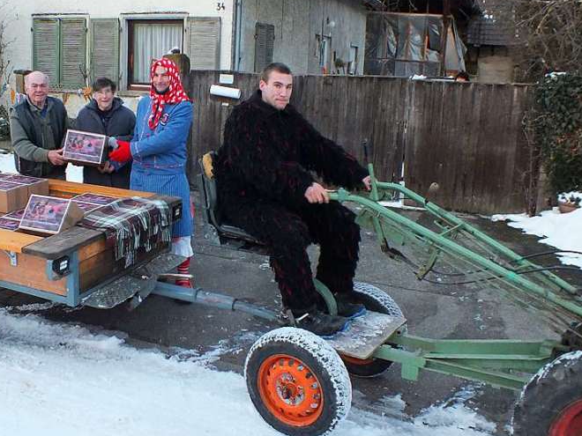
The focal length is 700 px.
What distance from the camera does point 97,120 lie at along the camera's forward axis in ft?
20.0

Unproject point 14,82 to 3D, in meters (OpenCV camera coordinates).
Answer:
(-5.75, -2.82, 14.36)

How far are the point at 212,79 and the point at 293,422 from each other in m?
8.00

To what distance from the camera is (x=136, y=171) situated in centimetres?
551

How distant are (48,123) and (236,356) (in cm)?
274

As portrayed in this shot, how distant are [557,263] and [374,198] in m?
4.04

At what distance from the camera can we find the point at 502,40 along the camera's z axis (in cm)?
2226

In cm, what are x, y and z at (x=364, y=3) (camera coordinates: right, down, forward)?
(205, -602, 2009)

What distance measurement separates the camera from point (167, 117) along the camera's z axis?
5.22 meters

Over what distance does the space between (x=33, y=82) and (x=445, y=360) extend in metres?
4.09

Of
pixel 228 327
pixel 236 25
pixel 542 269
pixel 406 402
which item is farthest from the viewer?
pixel 236 25

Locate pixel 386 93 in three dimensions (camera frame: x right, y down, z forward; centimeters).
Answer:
(130, -170, 979)

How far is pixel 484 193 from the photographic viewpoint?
9.50 m

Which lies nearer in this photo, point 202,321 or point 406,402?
point 406,402

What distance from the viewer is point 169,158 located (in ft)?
17.7

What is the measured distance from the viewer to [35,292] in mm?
4068

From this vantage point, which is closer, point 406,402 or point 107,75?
point 406,402

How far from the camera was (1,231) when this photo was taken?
4138 mm

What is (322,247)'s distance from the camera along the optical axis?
4.43 metres

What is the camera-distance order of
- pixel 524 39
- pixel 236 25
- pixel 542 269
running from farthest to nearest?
pixel 236 25
pixel 524 39
pixel 542 269

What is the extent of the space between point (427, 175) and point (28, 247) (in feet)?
22.6

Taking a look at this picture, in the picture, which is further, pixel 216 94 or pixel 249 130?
pixel 216 94

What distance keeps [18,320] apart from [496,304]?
3882mm
